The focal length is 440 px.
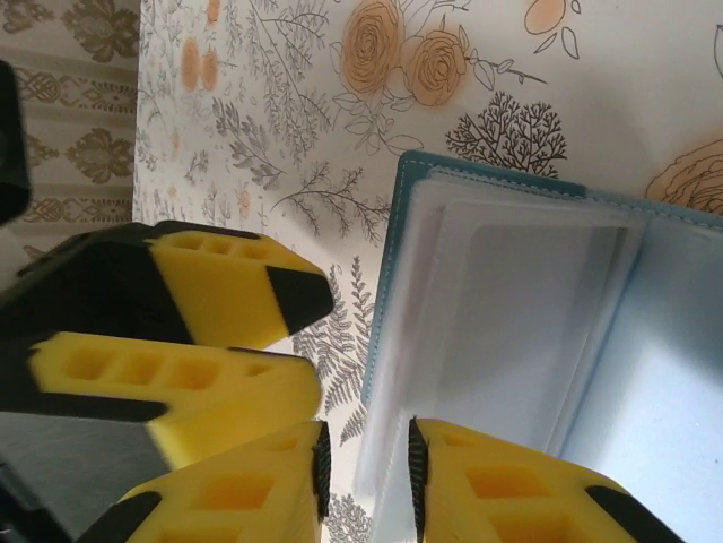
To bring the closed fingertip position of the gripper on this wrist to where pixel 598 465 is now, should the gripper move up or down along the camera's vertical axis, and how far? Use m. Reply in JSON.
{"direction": "down", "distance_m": 0.019}

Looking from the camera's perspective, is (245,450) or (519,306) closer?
(245,450)

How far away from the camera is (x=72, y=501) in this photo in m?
0.094

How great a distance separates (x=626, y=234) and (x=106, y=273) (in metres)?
0.161

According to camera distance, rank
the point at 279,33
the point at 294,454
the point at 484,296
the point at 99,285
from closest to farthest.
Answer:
the point at 294,454 < the point at 484,296 < the point at 99,285 < the point at 279,33

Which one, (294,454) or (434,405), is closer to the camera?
(294,454)

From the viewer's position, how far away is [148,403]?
90 mm

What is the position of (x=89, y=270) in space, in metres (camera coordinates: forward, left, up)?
(0.146, 0.092, 0.000)

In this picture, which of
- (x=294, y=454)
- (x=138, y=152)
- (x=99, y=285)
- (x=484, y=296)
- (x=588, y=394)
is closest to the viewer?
(x=294, y=454)

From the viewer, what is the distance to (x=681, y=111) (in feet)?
0.353

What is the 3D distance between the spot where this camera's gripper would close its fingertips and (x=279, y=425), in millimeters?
26

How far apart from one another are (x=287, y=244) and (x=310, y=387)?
0.154 metres

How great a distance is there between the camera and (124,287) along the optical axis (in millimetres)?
154

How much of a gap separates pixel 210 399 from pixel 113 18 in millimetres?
530

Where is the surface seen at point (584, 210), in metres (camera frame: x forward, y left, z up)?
(0.103, -0.051, 0.014)

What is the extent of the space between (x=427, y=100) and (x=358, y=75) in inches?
1.74

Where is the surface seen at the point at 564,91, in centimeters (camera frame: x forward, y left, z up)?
(12.9, -5.9, 5.3)

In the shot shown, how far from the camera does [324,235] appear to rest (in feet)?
0.745

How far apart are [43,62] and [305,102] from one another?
1.291ft

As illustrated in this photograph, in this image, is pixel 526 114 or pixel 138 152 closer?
pixel 526 114

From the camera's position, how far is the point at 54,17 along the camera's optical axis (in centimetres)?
43.8

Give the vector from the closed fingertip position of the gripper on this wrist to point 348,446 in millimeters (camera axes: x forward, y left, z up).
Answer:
(135, 10, -55)

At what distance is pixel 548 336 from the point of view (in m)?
0.109

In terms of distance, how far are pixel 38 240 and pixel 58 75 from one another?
0.193 metres

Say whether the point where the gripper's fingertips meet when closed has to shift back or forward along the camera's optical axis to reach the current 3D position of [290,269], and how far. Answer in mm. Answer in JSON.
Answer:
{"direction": "forward", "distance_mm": 56}

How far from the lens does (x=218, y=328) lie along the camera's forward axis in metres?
0.161

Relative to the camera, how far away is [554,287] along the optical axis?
10.4 centimetres
